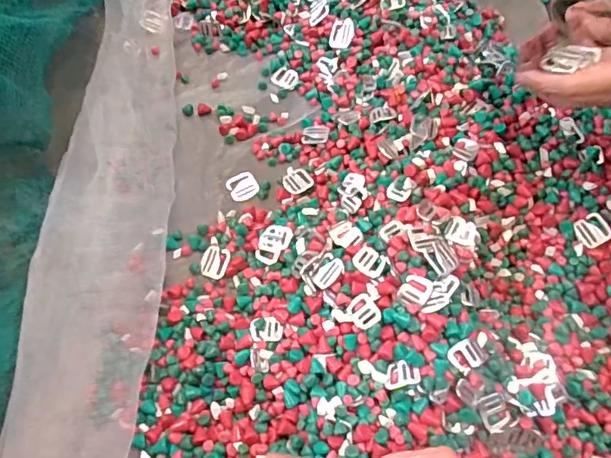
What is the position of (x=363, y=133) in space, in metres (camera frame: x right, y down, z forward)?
(0.071, -0.117, 0.627)

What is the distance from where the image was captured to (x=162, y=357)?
0.516 meters

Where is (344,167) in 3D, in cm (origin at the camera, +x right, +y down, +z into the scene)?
(4.6, -7.3, 61.2)

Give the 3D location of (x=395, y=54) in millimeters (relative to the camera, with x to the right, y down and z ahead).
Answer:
(115, -224, 656)

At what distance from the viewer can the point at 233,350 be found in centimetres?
51.4

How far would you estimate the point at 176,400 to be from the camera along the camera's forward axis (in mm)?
499

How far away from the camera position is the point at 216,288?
55.1 centimetres

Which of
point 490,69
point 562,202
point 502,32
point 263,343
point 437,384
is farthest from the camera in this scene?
point 502,32

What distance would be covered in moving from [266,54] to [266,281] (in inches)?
12.79

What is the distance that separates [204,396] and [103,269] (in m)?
0.158

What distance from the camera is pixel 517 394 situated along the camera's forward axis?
47.6 cm

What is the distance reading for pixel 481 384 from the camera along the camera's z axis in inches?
18.31

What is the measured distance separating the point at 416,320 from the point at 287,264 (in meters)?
0.146

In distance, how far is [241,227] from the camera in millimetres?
572

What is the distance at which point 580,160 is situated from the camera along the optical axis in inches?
23.31

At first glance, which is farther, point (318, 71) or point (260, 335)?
point (318, 71)

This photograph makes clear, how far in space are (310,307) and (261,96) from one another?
0.302 metres

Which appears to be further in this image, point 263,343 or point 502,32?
point 502,32

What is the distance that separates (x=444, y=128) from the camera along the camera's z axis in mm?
604

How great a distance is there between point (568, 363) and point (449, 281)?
0.498 feet

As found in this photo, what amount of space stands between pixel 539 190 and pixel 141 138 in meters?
0.449

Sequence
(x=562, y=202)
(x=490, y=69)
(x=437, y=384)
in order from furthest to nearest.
(x=490, y=69)
(x=562, y=202)
(x=437, y=384)

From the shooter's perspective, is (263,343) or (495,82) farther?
(495,82)
